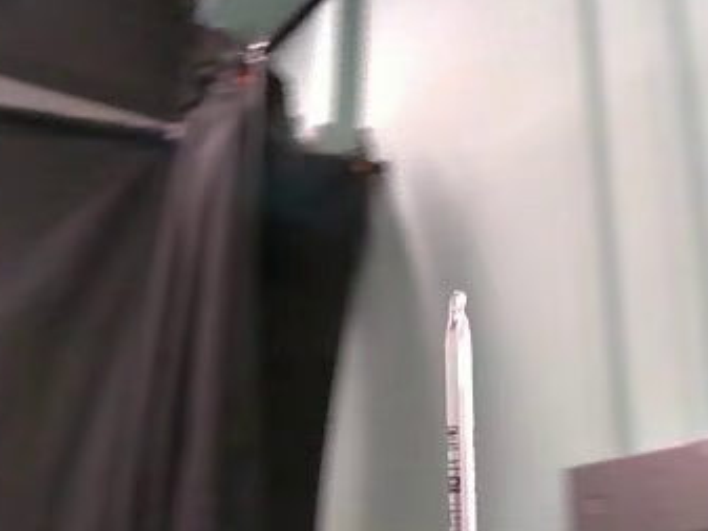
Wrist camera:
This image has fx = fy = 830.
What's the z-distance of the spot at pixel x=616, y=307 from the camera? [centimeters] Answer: 93.4
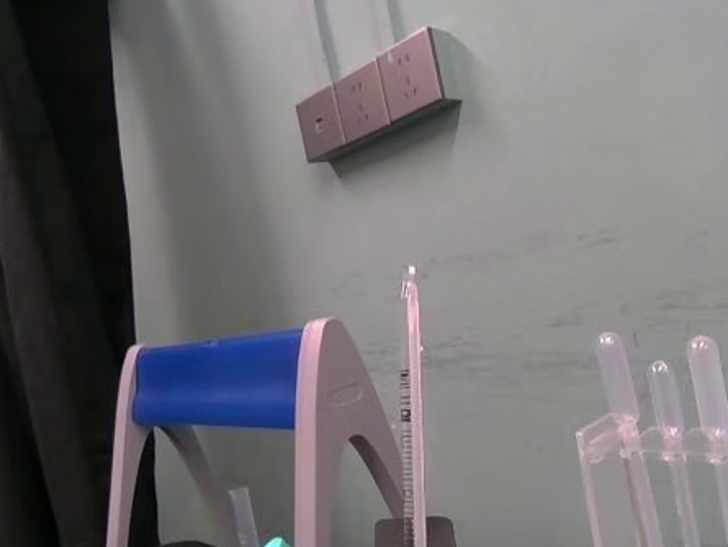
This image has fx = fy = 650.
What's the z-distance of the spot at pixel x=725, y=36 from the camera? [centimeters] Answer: 57.2
